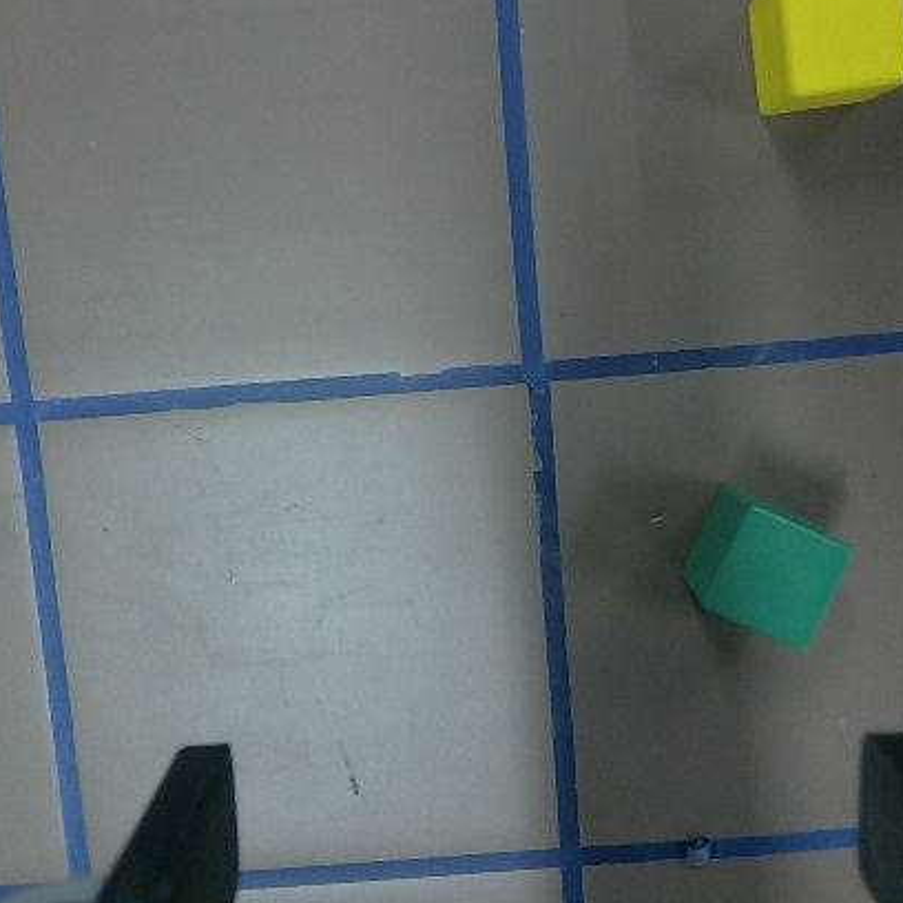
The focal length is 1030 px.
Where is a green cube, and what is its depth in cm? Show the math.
Location: (760, 567)
Edge pixels: (700, 538), (830, 603)
Span in pixels = √((830 - 700)² + (603 - 538)²) = 145 px
Actual span ≈ 6.1 cm
Depth = focal length · actual span / span in pixels = 1030 · 6.1 / 145 = 43.3 cm
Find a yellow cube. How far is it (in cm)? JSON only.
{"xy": [831, 34], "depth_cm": 41.4}
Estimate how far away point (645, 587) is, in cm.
48.9
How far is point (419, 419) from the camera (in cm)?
48.1
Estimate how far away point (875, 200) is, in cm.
46.8
